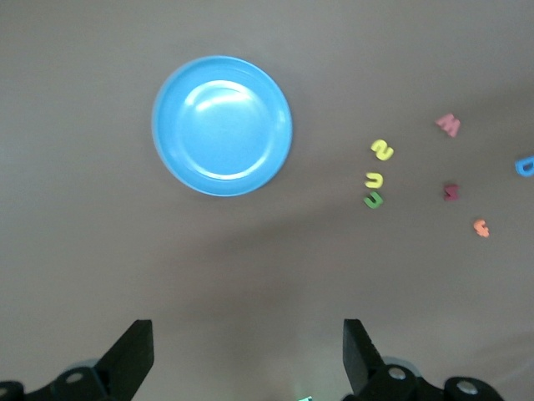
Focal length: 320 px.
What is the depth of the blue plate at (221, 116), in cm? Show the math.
Real size ≈ 19.7 cm
Opposite edges: (222, 56), (222, 195)
Apparent size = 195 - 56 = 139 px
Distance from the camera = focal length * real size / apparent size = 320 * 19.7 / 139 = 45.4 cm
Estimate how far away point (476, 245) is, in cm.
55.5
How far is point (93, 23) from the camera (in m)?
0.44
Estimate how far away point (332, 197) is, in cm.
52.3
